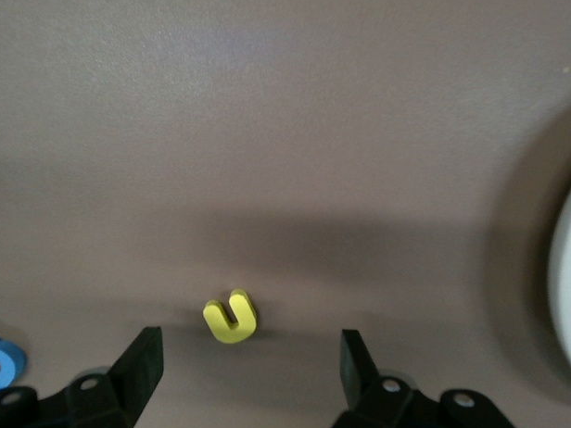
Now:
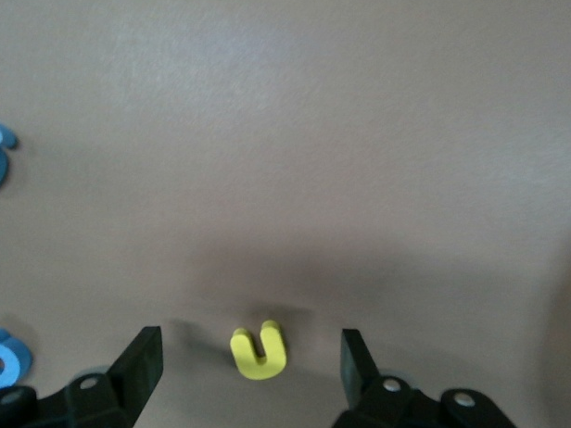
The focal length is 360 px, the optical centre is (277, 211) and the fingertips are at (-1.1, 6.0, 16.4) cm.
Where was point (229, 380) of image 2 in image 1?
[208, 346]
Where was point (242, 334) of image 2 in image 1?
[213, 305]
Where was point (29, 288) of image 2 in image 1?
[10, 294]
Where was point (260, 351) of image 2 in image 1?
[232, 318]
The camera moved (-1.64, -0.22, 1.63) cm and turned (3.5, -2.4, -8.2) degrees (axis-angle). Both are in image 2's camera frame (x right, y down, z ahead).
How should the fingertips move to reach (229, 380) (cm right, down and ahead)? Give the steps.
In image 1: (208, 346)
Lens distortion: small
Without the rotation = (208, 346) rotated by (-3.5, 2.4, 8.2) degrees = (202, 360)
Disparity in x = 202 - 229 = -27 px
Pixels from centre = 202 - 277 = -75 px
Depth = (focal length × move right - pixels from centre × move ahead) / disparity = (360 × (-1.64) - (-75) × 1.63) / (-27) = (-590.4 - (-122.25)) / (-27) = -468.15 / (-27) = 17.3 cm
Right of the camera = (x - centre x) × depth / focal length = (229 - 277) × 17.3 / 360 = -2.3 cm
Down from the camera = (y - centre y) × depth / focal length = (380 - 211) × 17.3 / 360 = 8.1 cm
Offset = (right, down, depth) - fingertips = (-2.3, 8.1, 17.3) - (-1.1, 6.0, 16.4) = (-1.2, 2.1, 0.9) cm
Would the fingertips close on that exact spot? no
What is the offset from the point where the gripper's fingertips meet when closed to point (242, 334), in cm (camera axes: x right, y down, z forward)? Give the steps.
In image 1: (213, 305)
Lens distortion: small
Without the rotation = (213, 305) rotated by (-3.5, 2.4, 8.2) degrees = (213, 319)
Disparity in x = 213 - 242 = -29 px
Pixels from centre = 213 - 277 = -64 px
Depth = (focal length × move right - pixels from centre × move ahead) / disparity = (360 × (-1.64) - (-64) × 1.63) / (-29) = (-590.4 - (-104.32)) / (-29) = -486.08 / (-29) = 16.8 cm
Right of the camera = (x - centre x) × depth / focal length = (242 - 277) × 16.8 / 360 = -1.6 cm
Down from the camera = (y - centre y) × depth / focal length = (334 - 211) × 16.8 / 360 = 5.7 cm
Offset = (right, down, depth) - fingertips = (-1.6, 5.7, 16.8) - (-1.1, 6.0, 16.4) = (-0.5, -0.3, 0.4) cm
Would the fingertips close on that exact spot? yes
